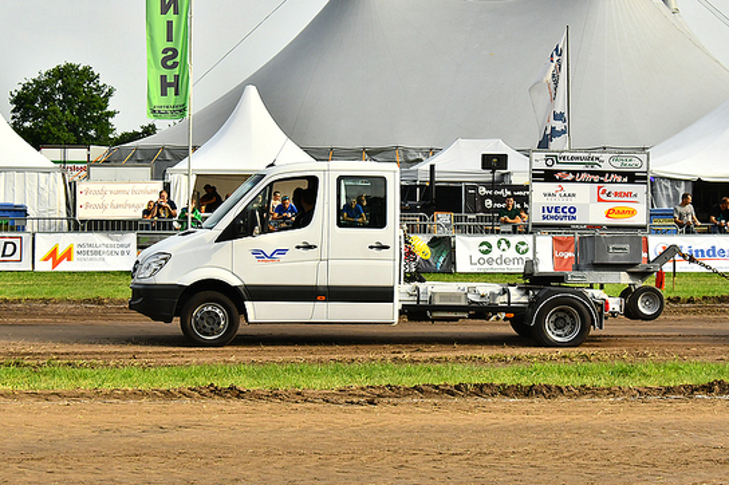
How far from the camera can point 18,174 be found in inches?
1400

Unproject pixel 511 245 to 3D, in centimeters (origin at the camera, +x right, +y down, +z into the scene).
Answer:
(343, 8, 2212)

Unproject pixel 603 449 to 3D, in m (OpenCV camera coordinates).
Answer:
(1.69, 1.46, 6.68)

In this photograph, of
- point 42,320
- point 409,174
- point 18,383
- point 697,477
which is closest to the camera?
point 697,477

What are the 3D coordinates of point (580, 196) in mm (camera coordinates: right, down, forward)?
(3871, -827, 16912)

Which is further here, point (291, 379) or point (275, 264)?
point (275, 264)

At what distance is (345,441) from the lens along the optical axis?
22.6 feet

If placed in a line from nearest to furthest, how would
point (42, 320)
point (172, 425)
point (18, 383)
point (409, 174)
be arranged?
point (172, 425) < point (18, 383) < point (42, 320) < point (409, 174)

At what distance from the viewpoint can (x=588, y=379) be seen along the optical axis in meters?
9.39

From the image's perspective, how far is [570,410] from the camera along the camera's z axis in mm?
8014

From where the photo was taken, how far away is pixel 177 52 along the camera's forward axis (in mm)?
21725

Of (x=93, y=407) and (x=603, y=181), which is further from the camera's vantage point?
(x=603, y=181)

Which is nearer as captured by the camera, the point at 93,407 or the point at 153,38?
the point at 93,407

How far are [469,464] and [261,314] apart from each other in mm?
5805

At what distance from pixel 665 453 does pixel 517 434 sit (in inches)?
42.7

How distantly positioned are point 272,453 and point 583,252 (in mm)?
7070

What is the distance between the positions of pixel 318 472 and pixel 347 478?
0.24 meters

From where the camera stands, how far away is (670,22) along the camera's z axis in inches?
1940

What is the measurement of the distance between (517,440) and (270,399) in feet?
7.87

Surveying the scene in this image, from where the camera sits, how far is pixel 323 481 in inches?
233

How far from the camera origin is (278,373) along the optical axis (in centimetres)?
967

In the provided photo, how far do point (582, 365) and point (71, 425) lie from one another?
5.56m

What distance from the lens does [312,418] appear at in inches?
300
